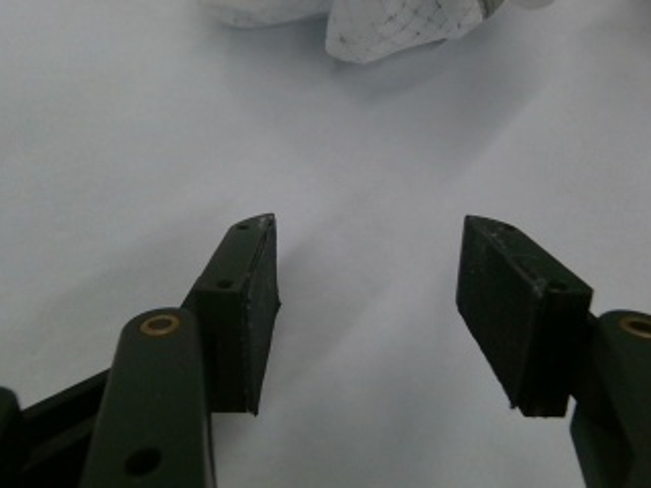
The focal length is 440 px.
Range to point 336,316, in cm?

12.6 cm

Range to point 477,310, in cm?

9.4 cm

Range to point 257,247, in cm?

8.6 cm

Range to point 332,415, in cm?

11.6 cm

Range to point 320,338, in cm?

12.3 cm

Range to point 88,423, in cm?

6.7 cm

